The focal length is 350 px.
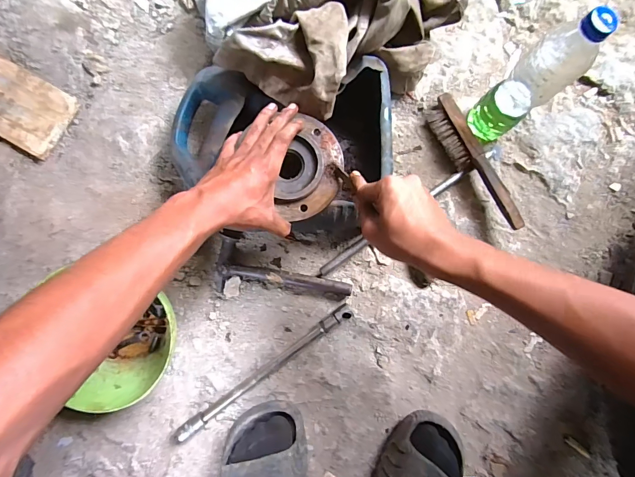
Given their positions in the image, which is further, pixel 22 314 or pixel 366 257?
pixel 366 257

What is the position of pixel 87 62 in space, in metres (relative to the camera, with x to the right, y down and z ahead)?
(-0.340, -0.259, 0.556)

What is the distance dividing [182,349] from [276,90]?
15.47 inches

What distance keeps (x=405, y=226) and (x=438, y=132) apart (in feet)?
0.926

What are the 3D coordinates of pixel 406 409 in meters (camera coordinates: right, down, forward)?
(0.138, 0.263, 0.525)

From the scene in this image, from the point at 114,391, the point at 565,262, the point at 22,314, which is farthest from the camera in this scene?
the point at 565,262

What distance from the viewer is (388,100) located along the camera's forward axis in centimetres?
48.0

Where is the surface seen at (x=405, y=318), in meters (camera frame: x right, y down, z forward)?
(0.136, 0.124, 0.529)

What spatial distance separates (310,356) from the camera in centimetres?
52.9

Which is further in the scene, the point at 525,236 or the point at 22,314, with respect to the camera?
the point at 525,236

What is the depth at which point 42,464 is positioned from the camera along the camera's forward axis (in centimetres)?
51.9

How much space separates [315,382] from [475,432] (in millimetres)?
259

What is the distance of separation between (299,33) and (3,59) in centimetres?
43.5

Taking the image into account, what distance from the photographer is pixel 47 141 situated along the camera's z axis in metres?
0.534

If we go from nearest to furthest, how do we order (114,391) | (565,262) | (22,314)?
(22,314), (114,391), (565,262)

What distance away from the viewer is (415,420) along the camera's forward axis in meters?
0.490

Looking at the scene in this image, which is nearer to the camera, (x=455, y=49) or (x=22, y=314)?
(x=22, y=314)

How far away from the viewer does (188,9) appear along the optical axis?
0.563 metres

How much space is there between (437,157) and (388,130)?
0.432ft

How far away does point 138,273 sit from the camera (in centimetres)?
28.7

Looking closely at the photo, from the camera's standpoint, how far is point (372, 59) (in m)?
0.495

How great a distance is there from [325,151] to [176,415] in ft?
1.434

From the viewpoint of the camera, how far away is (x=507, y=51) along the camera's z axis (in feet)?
1.918
